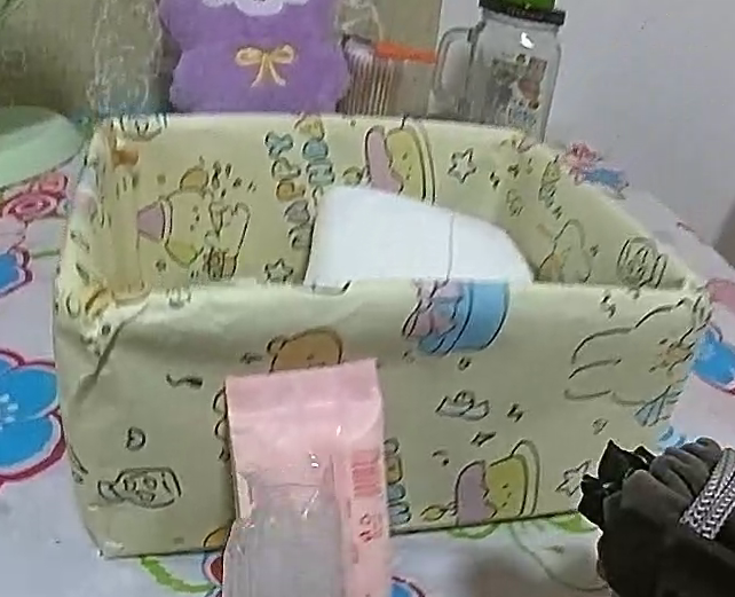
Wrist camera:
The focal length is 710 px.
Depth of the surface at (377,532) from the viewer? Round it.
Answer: Maybe 7 inches.
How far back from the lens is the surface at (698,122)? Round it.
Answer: I'd estimate 30 inches.
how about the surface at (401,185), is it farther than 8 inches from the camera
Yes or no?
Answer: yes
